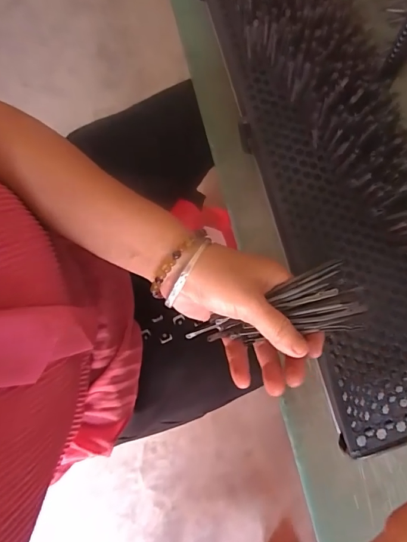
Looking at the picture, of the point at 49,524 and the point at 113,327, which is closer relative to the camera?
the point at 113,327

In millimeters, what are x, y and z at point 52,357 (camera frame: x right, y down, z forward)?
(-94, 52, 277)

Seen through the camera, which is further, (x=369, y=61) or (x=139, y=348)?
(x=139, y=348)

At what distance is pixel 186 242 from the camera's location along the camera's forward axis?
26.4cm

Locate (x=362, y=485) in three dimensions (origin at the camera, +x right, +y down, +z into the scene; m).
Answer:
(0.164, 0.211, 0.380)

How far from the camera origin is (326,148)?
315 mm

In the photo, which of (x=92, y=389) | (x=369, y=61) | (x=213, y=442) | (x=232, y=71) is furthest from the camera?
(x=213, y=442)

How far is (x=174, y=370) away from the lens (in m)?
0.453

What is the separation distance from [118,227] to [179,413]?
0.270m

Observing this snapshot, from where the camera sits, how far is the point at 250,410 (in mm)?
1019

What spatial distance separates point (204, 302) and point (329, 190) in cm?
15.2

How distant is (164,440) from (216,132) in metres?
0.897

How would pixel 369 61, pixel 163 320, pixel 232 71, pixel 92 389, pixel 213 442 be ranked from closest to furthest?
pixel 369 61 < pixel 232 71 < pixel 92 389 < pixel 163 320 < pixel 213 442

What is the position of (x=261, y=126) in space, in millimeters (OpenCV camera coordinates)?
(55, -137, 319)

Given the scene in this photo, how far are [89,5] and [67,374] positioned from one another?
4.413 ft

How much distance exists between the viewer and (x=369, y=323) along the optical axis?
11.67 inches

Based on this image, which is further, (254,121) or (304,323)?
(254,121)

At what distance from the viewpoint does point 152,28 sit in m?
1.160

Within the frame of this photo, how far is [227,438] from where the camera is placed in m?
1.022

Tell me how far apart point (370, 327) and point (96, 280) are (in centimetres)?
27.3

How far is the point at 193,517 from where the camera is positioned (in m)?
1.015

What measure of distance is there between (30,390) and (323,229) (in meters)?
0.240

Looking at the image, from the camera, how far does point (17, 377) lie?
25.9 centimetres
